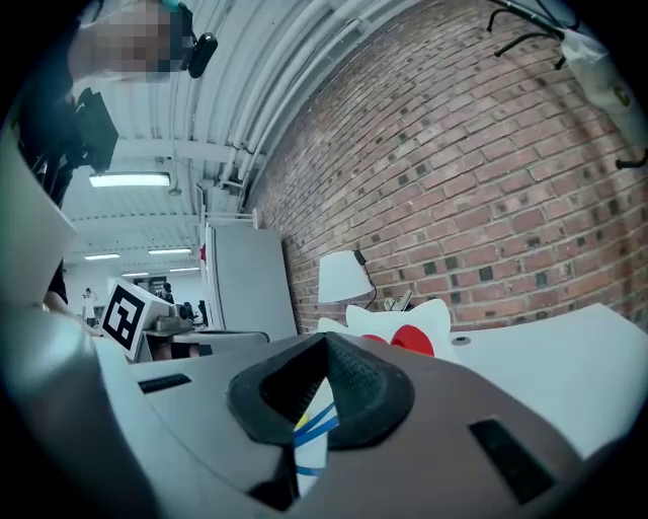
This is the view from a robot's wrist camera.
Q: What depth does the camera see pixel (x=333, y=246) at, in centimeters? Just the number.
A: 85
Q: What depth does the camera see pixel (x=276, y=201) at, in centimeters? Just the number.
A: 143
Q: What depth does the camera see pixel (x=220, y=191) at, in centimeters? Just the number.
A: 192
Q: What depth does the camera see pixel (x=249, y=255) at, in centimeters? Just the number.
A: 103
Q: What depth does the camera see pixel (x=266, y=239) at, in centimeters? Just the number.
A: 115
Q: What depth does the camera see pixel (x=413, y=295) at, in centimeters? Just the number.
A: 53
